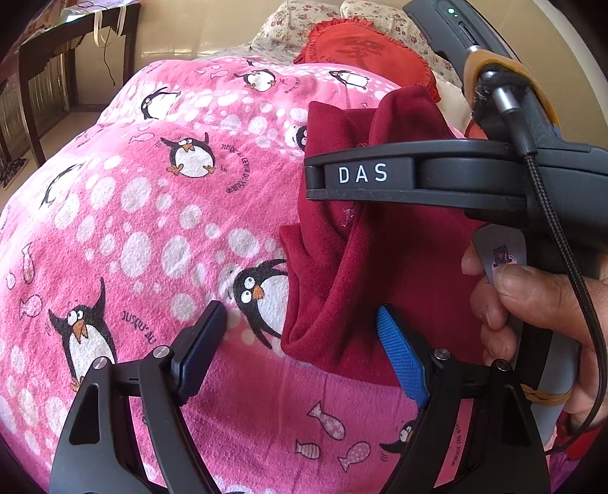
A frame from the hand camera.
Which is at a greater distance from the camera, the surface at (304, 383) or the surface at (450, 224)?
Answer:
Of the surface at (304, 383) and the surface at (450, 224), the camera is farther from the surface at (450, 224).
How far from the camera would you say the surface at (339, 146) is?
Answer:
The surface at (339, 146) is at a depth of 14.9 cm.
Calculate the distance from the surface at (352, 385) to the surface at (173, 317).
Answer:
The real-world distance between the surface at (352, 385) and the surface at (173, 317) is approximately 10.1 cm.
